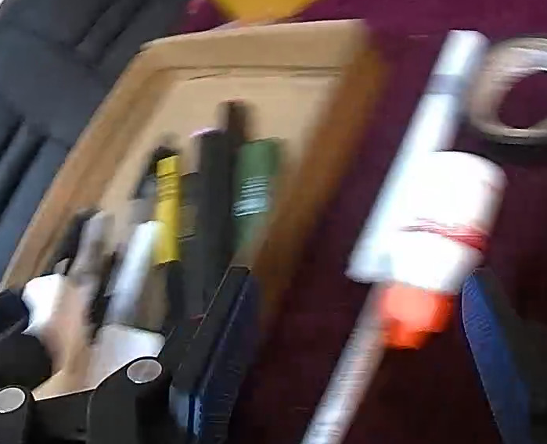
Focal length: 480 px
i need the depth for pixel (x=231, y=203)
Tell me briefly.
233 mm from the camera.
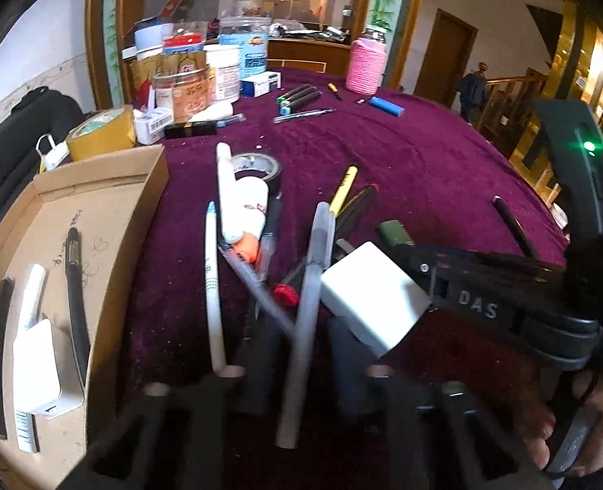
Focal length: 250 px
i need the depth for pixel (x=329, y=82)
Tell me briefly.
535 mm from the camera.
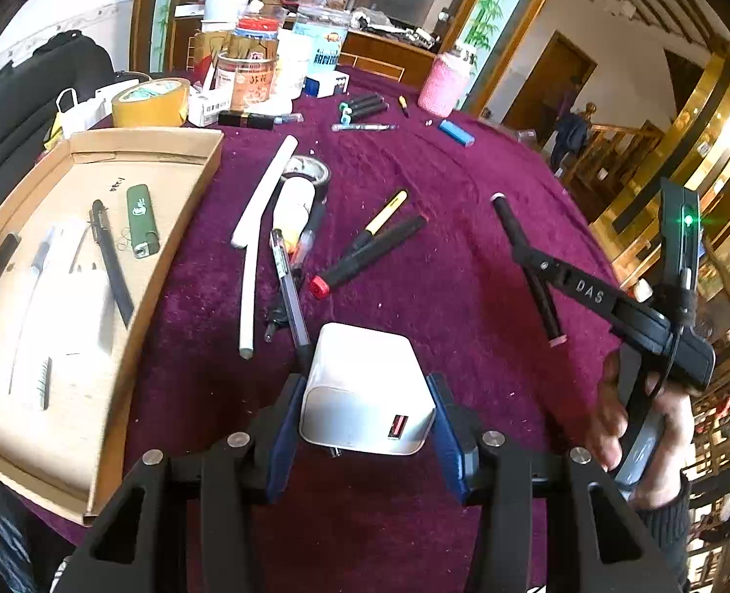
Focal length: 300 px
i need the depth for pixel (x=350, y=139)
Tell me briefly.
362 mm from the camera.
